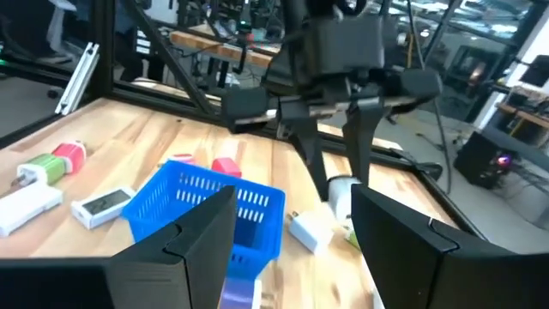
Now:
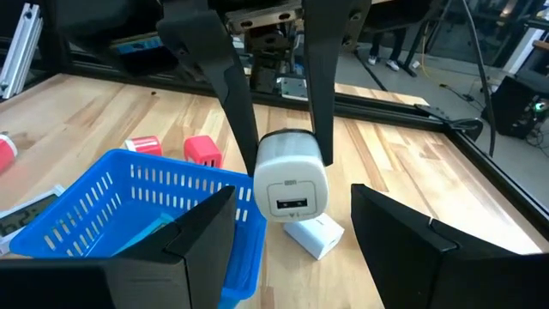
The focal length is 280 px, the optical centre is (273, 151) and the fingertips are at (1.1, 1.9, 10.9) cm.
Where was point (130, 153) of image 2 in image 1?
[185, 164]
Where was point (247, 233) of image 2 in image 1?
[262, 230]
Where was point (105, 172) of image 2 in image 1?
[165, 177]
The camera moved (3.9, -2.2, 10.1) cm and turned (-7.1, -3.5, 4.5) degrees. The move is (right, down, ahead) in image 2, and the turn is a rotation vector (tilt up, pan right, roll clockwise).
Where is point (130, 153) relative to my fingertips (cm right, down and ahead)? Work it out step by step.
Match in image 1: (185, 164)
Lens distortion: small
With the camera's turn undone = (185, 164) rotated by (7.1, 3.5, -4.5) degrees = (203, 135)
Shift in x = 203 - 130 = 73 px
Pixels from centre = 203 - 273 = -70 px
Depth = (focal length * move right - pixels from centre * move ahead) / shift = (280 * 3.9 - (-70) * 10.1) / 73 = (1092 - (-707)) / 73 = 1799 / 73 = 24.6 cm
Right of the camera = (x - centre x) * depth / focal length = (130 - 273) * 24.6 / 280 = -12.6 cm
Down from the camera = (y - centre y) * depth / focal length = (153 - 151) * 24.6 / 280 = 0.2 cm
From the fingertips = (right, down, depth) - fingertips = (-12.6, 0.2, 24.6) - (1.1, 1.9, 10.9) = (-13.7, -1.7, 13.7) cm
Would closing now pinch that exact spot? no
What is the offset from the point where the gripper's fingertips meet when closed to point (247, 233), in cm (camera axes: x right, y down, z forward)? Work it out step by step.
Match in image 1: (262, 230)
Lens distortion: small
With the camera's turn undone = (262, 230) rotated by (7.1, 3.5, -4.5) degrees = (284, 194)
Shift in y = 194 - 233 = -39 px
Pixels from centre = 194 - 151 = 43 px
Depth = (focal length * move down - pixels from centre * move ahead) / shift = (280 * (-2.2) - 43 * 10.1) / (-39) = (-616 - 434.3) / (-39) = -1050.3 / (-39) = 26.9 cm
Right of the camera = (x - centre x) * depth / focal length = (247 - 273) * 26.9 / 280 = -2.5 cm
Down from the camera = (y - centre y) * depth / focal length = (233 - 151) * 26.9 / 280 = 7.9 cm
From the fingertips = (right, down, depth) - fingertips = (-2.5, 7.9, 26.9) - (1.1, 1.9, 10.9) = (-3.6, 6.0, 16.0) cm
Would closing now pinch that exact spot? no
